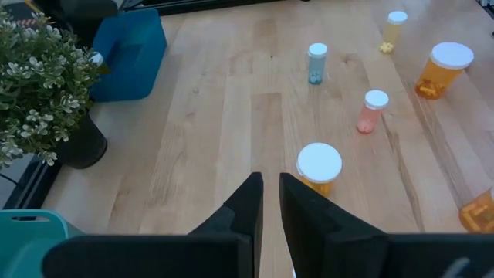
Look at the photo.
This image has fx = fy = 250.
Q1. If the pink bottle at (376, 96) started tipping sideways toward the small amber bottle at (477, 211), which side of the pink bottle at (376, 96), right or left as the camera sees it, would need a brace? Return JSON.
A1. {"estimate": "right"}

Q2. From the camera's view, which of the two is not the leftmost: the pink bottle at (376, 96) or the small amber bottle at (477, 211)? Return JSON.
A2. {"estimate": "the small amber bottle"}

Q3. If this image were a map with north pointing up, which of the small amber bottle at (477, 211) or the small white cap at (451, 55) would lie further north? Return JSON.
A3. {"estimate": "the small white cap"}

